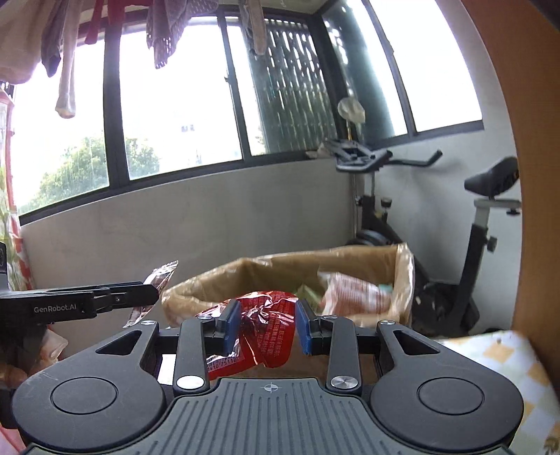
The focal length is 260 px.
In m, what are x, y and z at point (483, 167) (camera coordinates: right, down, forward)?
(0.888, -0.319, 0.777)

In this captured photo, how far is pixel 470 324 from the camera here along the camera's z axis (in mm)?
783

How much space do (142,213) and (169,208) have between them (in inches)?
5.33

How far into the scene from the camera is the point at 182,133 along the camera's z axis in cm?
133.6

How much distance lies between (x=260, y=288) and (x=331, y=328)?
1.294ft

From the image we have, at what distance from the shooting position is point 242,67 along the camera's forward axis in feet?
4.75

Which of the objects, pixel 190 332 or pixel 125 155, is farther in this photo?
pixel 125 155

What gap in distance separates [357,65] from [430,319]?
1627 millimetres

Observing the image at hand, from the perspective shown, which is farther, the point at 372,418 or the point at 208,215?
the point at 208,215

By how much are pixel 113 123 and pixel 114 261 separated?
76.5cm

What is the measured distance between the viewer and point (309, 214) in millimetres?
1487

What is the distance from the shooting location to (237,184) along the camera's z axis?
131.6cm

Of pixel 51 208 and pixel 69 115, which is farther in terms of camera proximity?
pixel 51 208

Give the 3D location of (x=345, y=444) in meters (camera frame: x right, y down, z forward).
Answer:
(0.015, 0.038, 0.038)

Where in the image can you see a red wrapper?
[265, 329]

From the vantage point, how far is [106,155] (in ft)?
3.86

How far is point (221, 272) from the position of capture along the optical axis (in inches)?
17.32

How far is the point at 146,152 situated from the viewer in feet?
4.17
